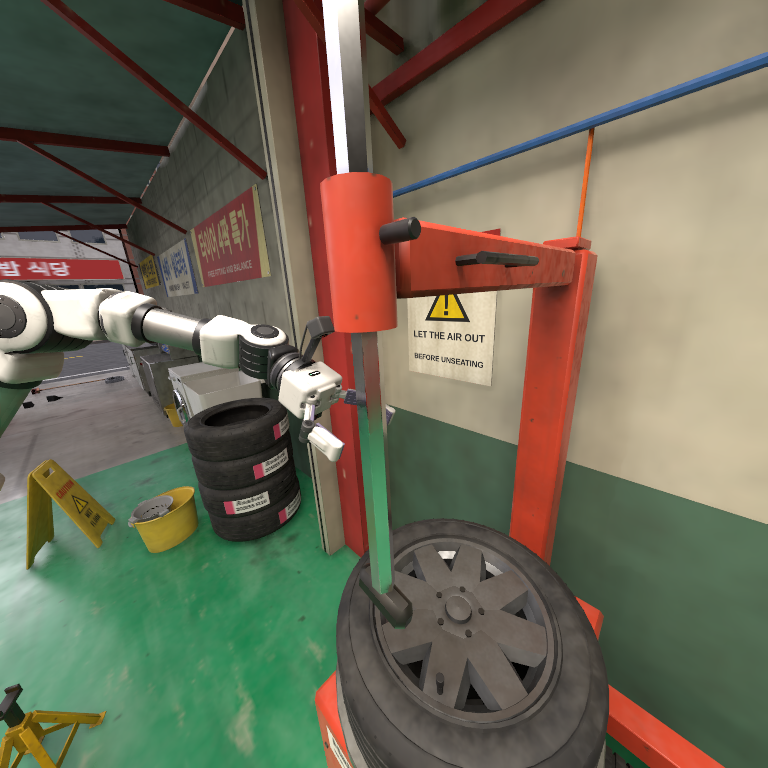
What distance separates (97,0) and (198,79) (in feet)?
2.461

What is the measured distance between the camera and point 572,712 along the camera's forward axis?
1.631ft

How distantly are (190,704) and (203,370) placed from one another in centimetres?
264.3

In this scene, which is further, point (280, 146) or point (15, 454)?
point (15, 454)

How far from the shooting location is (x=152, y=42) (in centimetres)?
181.5

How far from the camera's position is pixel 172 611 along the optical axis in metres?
1.549

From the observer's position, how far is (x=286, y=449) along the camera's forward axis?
2022mm

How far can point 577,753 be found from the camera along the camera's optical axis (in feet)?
1.506

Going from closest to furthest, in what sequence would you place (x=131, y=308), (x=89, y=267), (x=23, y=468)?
(x=131, y=308)
(x=23, y=468)
(x=89, y=267)

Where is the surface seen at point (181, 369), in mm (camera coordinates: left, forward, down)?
(2205, 3203, -158)

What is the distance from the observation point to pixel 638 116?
2.337ft

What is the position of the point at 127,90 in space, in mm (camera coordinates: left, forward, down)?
(1916, 2197, -2192)

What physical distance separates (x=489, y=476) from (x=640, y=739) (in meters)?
0.768

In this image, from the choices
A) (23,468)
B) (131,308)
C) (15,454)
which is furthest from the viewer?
(15,454)

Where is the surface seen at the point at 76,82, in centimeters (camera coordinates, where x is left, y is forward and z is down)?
(213.6, 204.3, -209.4)

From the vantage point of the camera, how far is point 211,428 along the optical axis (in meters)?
1.764

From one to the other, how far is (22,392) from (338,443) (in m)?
0.502

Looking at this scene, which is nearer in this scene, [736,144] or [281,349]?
[281,349]

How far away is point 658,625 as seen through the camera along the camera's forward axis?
952mm

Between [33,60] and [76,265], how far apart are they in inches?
656.74

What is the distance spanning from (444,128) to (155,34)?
2107 mm

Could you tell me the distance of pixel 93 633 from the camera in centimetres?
146.5

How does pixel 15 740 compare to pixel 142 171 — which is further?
pixel 142 171
